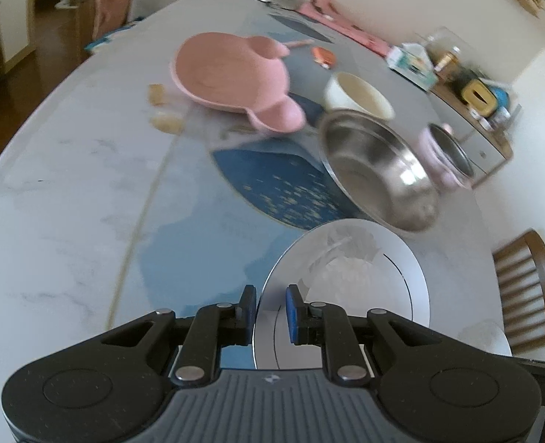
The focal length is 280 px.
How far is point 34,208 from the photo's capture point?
18.1 centimetres

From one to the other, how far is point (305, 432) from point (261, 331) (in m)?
0.111

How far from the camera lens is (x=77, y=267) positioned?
180 mm

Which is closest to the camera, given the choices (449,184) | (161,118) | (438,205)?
(161,118)

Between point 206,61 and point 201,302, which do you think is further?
point 206,61

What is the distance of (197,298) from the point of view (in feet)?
0.686

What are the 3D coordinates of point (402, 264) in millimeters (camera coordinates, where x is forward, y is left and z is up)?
(197, -101, -33)

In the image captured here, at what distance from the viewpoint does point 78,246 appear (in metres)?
0.188

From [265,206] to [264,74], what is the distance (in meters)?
0.226

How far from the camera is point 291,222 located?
0.282m

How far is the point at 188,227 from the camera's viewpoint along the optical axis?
9.29 inches

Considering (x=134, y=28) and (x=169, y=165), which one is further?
(x=134, y=28)

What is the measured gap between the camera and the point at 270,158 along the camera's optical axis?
315 mm

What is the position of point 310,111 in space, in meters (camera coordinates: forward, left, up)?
(0.398, -0.058, 0.168)

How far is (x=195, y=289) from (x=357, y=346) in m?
0.167

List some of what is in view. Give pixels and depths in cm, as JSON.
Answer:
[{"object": "pale marble-patterned table", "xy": [71, 186], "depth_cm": 20.7}]

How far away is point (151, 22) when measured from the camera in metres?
0.394

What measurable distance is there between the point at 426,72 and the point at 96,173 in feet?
3.058
